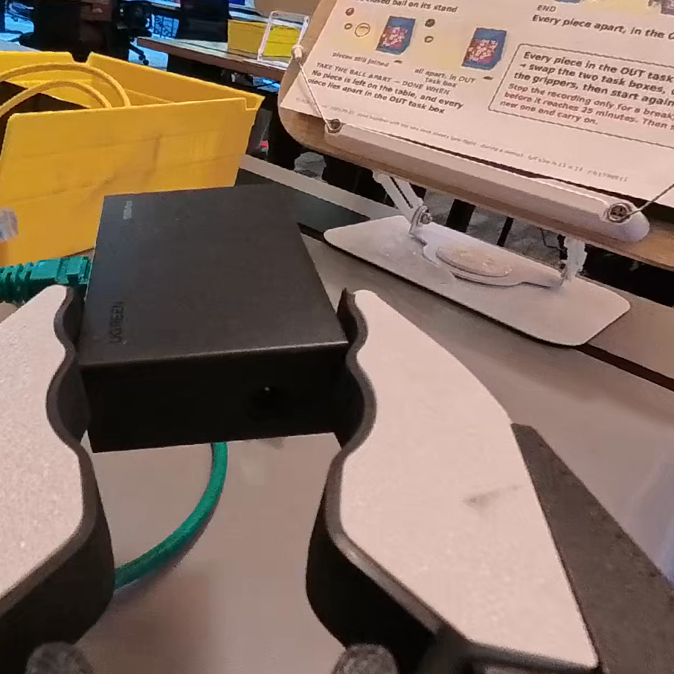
The camera is separated from point x=621, y=68 by 16 in.
The camera sees point x=291, y=503 at a depth of 10 in.
From where the picture was taken, point x=79, y=465 is about 3 in away.
The distance from the camera to point x=541, y=576 comes out to 3 in.
The camera sees point x=590, y=228 at a depth of 15 in.
Along the camera's viewing axis, point x=227, y=242 is 6 in out.
From the viewpoint of this photo, point x=424, y=596 is 3 in away.
Taking depth into account, point x=541, y=576 and point x=590, y=228 are 14 in apart.
